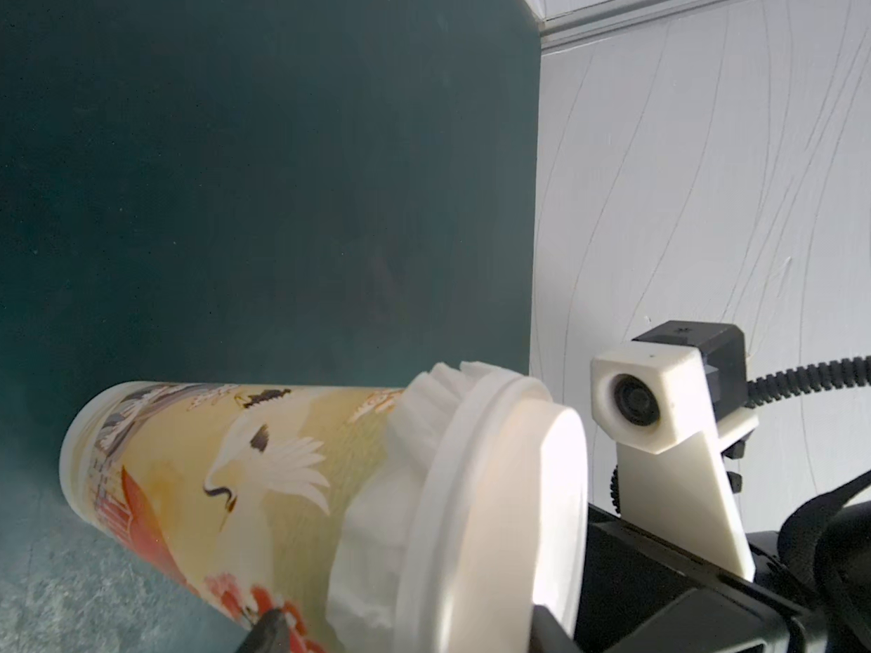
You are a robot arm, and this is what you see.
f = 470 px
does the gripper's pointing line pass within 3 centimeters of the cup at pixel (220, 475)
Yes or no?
No
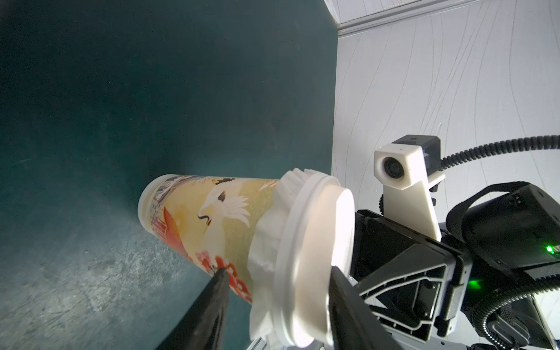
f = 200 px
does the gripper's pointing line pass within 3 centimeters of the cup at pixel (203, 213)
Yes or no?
No
